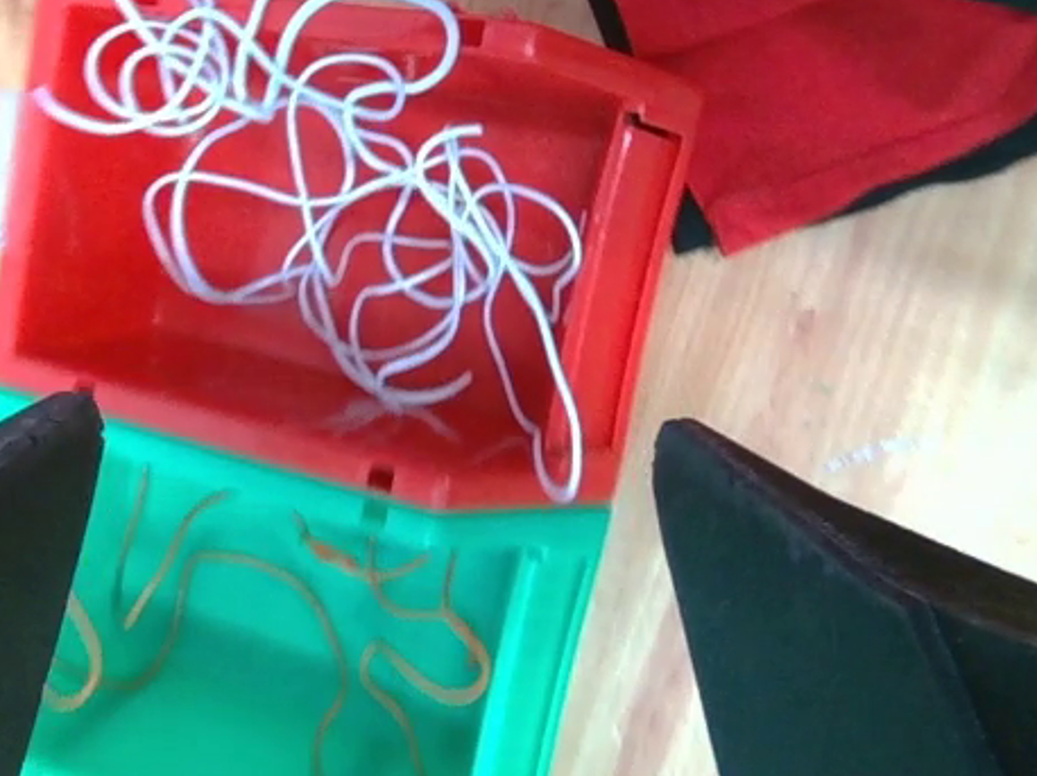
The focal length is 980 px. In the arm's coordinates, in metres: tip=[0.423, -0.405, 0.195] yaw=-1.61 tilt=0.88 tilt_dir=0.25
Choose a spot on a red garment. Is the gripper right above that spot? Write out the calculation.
Red garment: pixel (863, 71)
Where the gripper would land: (552, 341)
Offset right in the image ≈ 0.085 m
Offset up in the image ≈ 0.079 m
Image right, in the arm's axes = (cos(yaw), sin(yaw)) = (cos(-1.61), sin(-1.61)) = (-0.039, -0.999)
Image up, in the arm's axes = (-sin(yaw), cos(yaw)) = (0.999, -0.039)
Move = offset right * image right + offset up * image up = 0.085 * (-0.039, -0.999) + 0.079 * (0.999, -0.039) = (0.076, -0.088) m
Goal = tip + move = (0.423, -0.405) + (0.076, -0.088) = (0.499, -0.493) m
Distance to move = sqrt(0.076^2 + (-0.088)^2) = 0.116 m
Lined up (within 0.02 m)? 0.116 >= 0.02, so no
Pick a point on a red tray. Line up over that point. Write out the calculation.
Red tray: pixel (195, 369)
Where the gripper would land: (552, 341)
Offset right in the image ≈ -0.102 m
Offset up in the image ≈ -0.010 m
Image right, in the arm's axes = (cos(yaw), sin(yaw)) = (cos(-1.61), sin(-1.61)) = (-0.039, -0.999)
Image up, in the arm's axes = (-sin(yaw), cos(yaw)) = (0.999, -0.039)
Move = offset right * image right + offset up * image up = -0.102 * (-0.039, -0.999) + (-0.010) * (0.999, -0.039) = (-0.006, 0.102) m
Goal = tip + move = (0.423, -0.405) + (-0.006, 0.102) = (0.417, -0.303) m
Distance to move = sqrt((-0.006)^2 + 0.102^2) = 0.102 m
Lined up already (within 0.02 m)? 0.102 >= 0.02, so no
